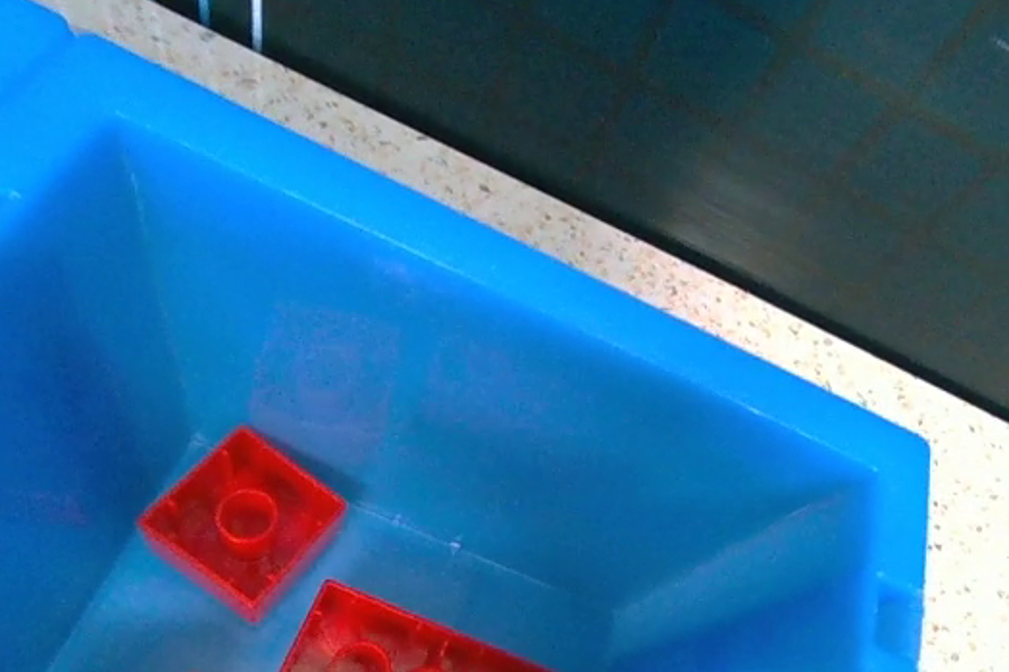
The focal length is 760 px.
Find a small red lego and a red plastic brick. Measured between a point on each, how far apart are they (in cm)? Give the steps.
Small red lego: at (357, 646), depth ≈ 16.8 cm
Red plastic brick: at (247, 515), depth ≈ 17.6 cm
Offset across the image ≈ 4.0 cm
Depth offset = 17.6 - 16.8 = 0.8 cm
Distance = √(offset across the image² + depth offset²) = √(4.0² + 0.8²) = 4.1 cm
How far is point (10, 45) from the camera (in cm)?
10.3
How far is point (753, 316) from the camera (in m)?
0.294
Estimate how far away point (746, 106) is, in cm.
23.9
